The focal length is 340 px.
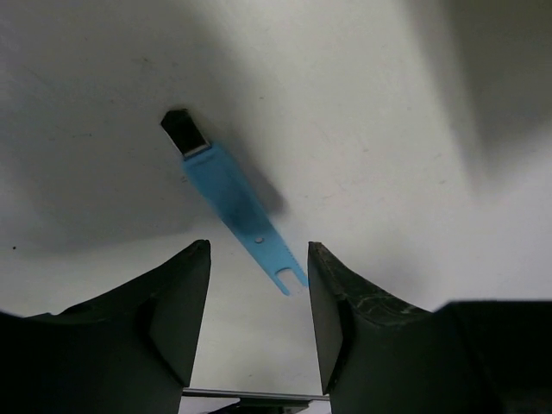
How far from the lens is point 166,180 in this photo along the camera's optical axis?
5.24 inches

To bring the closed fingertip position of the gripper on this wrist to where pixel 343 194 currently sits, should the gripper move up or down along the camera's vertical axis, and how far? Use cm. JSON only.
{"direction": "up", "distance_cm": 2.5}

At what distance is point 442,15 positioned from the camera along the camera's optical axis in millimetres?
112

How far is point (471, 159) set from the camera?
0.583ft

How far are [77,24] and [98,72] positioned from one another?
1.3 cm

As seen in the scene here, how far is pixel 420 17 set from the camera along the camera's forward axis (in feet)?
0.362

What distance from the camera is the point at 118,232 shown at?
14.8 cm

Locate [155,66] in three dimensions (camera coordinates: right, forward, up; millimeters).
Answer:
(-34, 100, 43)

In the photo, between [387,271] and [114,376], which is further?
[387,271]

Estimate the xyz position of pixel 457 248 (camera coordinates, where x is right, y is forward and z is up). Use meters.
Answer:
(0.145, 0.260, -0.030)

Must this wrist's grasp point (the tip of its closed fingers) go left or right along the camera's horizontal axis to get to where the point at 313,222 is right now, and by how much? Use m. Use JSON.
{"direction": "right", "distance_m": 0.029}

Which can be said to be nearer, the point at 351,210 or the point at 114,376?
the point at 114,376

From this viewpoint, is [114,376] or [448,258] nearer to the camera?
[114,376]

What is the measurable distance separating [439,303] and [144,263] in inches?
12.20

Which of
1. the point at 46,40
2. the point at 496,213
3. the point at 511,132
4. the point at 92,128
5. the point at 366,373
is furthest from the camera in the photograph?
the point at 496,213

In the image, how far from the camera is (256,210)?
0.149 meters

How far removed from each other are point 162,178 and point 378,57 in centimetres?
9.1

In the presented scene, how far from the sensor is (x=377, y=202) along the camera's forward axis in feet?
0.602

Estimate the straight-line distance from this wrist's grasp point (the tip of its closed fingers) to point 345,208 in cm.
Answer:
5.7

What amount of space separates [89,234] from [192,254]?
5.4 centimetres

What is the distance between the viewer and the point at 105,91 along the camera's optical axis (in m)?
0.101

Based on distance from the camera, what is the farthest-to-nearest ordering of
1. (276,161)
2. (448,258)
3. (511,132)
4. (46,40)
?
(448,258) → (511,132) → (276,161) → (46,40)

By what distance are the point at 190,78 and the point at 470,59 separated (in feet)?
0.347

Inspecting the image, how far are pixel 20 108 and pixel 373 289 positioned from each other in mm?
113

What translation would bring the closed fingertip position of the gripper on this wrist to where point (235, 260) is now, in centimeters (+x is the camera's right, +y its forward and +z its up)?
(-1.3, 4.0, -1.1)

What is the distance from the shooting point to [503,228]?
255mm

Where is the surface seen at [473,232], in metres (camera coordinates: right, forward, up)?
(0.149, 0.245, -0.016)
